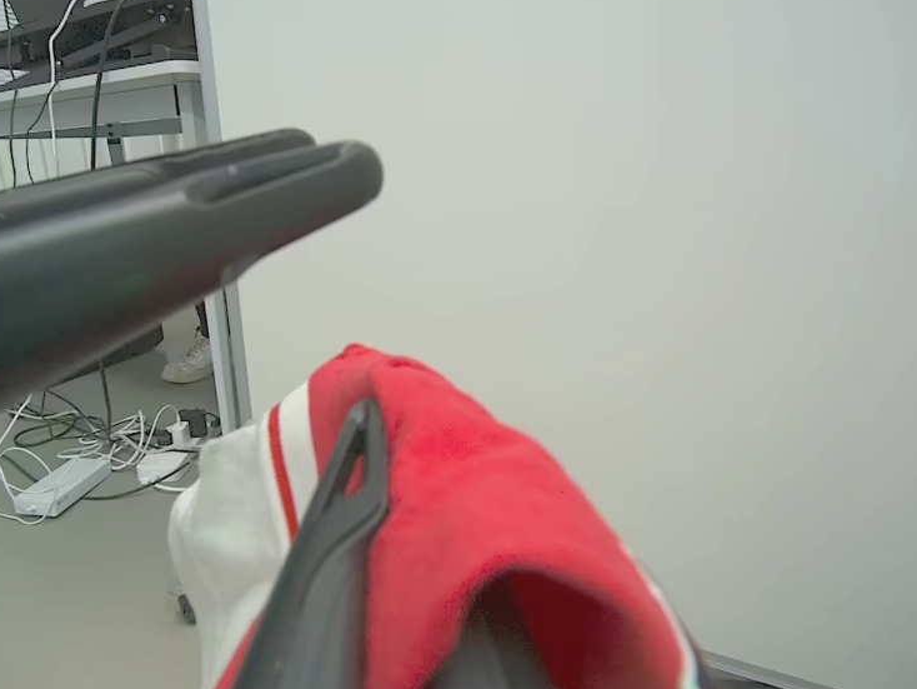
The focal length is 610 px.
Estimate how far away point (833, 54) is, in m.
0.48
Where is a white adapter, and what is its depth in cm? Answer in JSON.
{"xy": [73, 480], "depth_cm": 125.2}
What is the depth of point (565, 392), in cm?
69.1
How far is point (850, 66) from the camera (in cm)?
47.7
